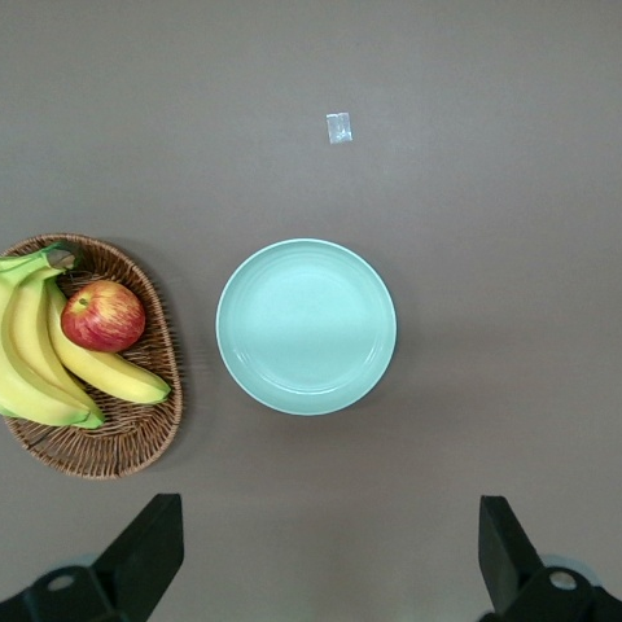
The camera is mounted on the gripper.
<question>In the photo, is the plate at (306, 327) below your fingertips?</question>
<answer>no</answer>
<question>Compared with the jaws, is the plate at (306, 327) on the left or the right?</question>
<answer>left</answer>
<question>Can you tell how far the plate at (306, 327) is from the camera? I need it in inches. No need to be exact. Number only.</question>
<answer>23</answer>
